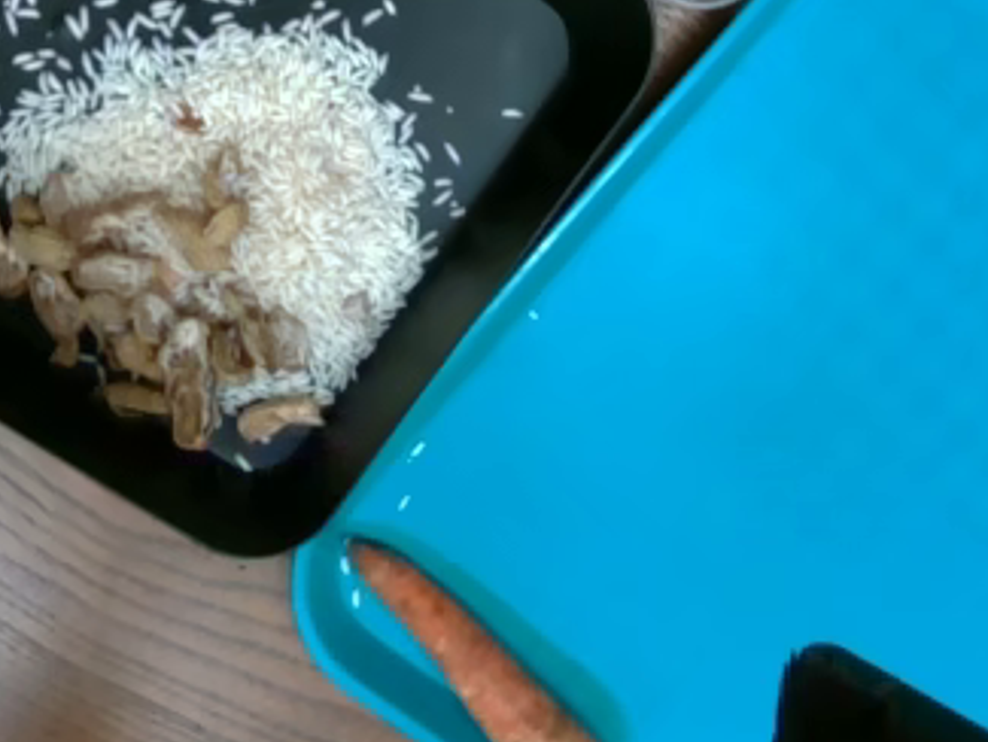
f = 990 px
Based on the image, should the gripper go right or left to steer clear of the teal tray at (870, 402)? left
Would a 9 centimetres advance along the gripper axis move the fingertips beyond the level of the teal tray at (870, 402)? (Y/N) N
